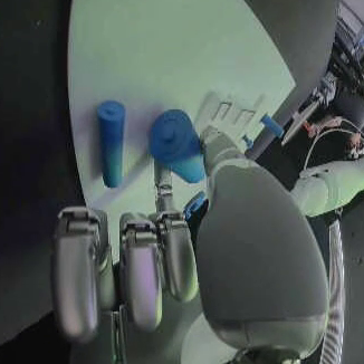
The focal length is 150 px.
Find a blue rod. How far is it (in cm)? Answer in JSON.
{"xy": [110, 142], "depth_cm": 7.1}
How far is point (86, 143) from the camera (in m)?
0.076
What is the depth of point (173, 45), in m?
0.069
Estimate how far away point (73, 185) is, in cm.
9.2
